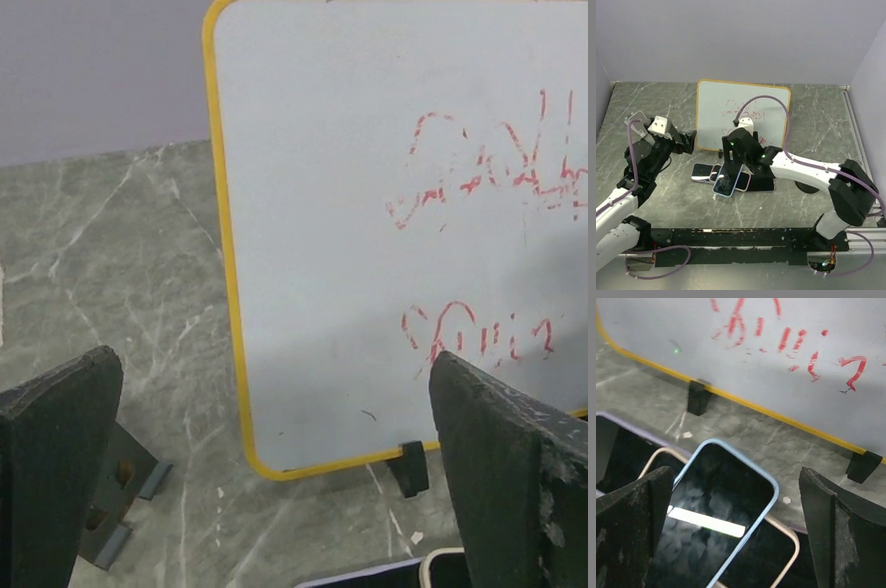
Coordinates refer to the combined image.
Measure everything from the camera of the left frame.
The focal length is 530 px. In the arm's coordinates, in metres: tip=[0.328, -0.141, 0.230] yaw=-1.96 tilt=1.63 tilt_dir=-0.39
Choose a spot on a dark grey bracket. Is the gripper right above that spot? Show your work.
Dark grey bracket: at (125, 484)
Spot straight below the gripper: (246, 576)
Offset right in the image: about -0.077 m
Offset up in the image: about 0.043 m
Image right, in the arm's axes = (cos(yaw), sin(yaw)) = (cos(-1.96), sin(-1.96)) = (-0.379, -0.925)
Image up, in the arm's axes = (-sin(yaw), cos(yaw)) = (0.925, -0.379)
Move = offset right * image right + offset up * image up = -0.077 * (-0.379, -0.925) + 0.043 * (0.925, -0.379) = (0.069, 0.055) m
New position = tip + move = (0.328, -0.141) + (0.069, 0.055) = (0.397, -0.086) m
Distance to move = sqrt(0.069^2 + 0.055^2) = 0.088 m
Lined up (within 0.02 m)? 0.088 >= 0.02, so no
